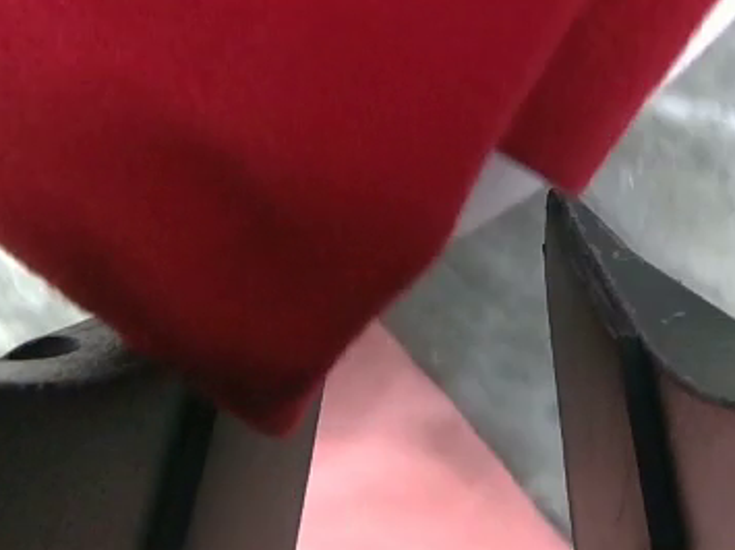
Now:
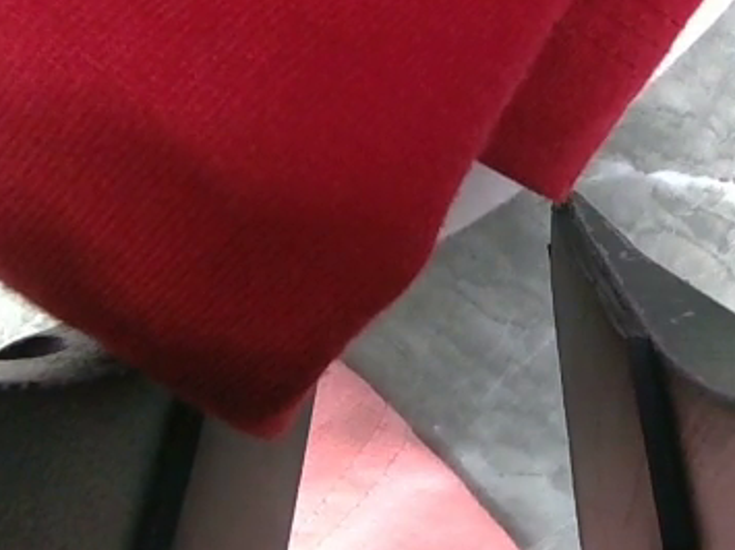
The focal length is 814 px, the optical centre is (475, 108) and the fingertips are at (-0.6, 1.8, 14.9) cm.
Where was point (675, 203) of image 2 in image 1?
[677, 133]
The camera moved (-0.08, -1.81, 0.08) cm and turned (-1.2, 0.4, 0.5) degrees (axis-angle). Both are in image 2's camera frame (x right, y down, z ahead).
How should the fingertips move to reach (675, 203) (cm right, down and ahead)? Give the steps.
Match in image 1: (677, 133)
Lens distortion: small
With the camera's turn undone = (677, 133) rotated by (1.2, -0.4, -0.5) degrees = (671, 114)
Parallax in y = 114 - 203 = -89 px
Pixels from centre = 114 - 108 = 6 px
Depth = (focal length × move down - pixels from centre × move ahead) / parallax = (814 × (-1.81) - 6 × 0.08) / (-89) = (-1473.34 - 0.48) / (-89) = -1473.82 / (-89) = 16.6 cm
Right of the camera = (x - centre x) × depth / focal length = (675 - 475) × 16.6 / 814 = 4.1 cm
Down from the camera = (y - centre y) × depth / focal length = (203 - 108) × 16.6 / 814 = 1.9 cm
Offset = (right, down, depth) - fingertips = (4.1, 1.9, 16.6) - (-0.6, 1.8, 14.9) = (4.7, 0.1, 1.7) cm
Between the fingers? maybe
